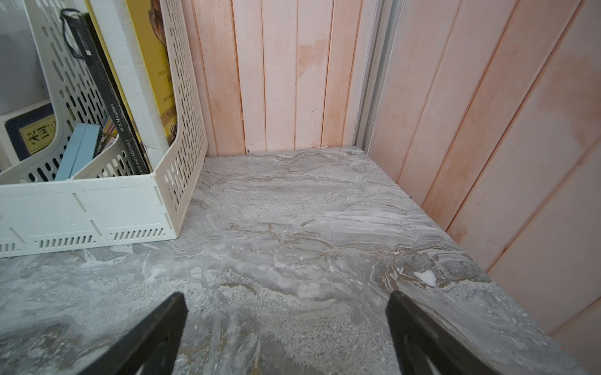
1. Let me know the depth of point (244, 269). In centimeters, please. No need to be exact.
about 24 cm
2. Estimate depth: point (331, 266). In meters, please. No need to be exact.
about 0.24 m
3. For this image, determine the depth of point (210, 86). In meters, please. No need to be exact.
about 0.43 m
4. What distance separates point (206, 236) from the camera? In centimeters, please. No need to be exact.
about 28 cm
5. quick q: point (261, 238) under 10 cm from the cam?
no
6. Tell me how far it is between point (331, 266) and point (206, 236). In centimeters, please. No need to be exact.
about 16 cm
